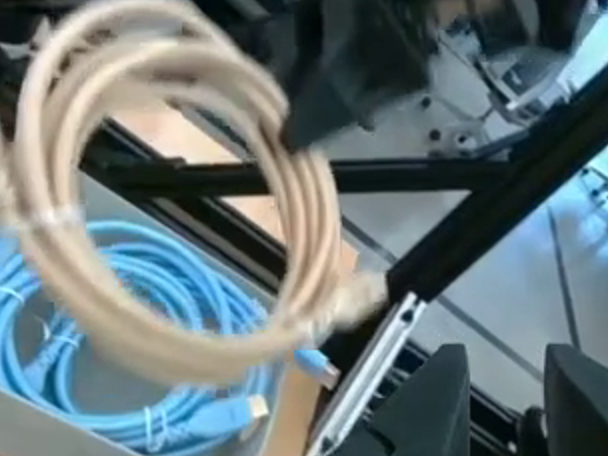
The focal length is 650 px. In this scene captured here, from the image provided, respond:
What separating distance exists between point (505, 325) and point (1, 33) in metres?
2.609

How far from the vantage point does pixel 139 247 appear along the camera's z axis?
1.414ft

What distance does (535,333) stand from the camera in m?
2.939

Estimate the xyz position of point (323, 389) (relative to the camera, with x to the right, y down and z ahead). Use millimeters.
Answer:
(17, 134, 542)

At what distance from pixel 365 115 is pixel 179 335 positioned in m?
0.137

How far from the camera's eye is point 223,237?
567 millimetres

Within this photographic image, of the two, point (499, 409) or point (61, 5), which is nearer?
point (61, 5)

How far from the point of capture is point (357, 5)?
0.301m

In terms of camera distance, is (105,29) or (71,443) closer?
(105,29)

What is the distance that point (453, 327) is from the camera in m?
2.594

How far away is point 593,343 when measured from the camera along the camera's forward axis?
10.637 feet

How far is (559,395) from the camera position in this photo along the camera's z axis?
0.288ft

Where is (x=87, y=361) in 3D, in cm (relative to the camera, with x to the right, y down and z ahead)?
(-12.5, 8.0, 41.6)

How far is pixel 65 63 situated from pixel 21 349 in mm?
219

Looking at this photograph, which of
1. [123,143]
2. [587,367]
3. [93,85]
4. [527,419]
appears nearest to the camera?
[587,367]

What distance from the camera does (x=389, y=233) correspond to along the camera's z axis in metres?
2.615

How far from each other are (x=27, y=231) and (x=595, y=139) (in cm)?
36.1

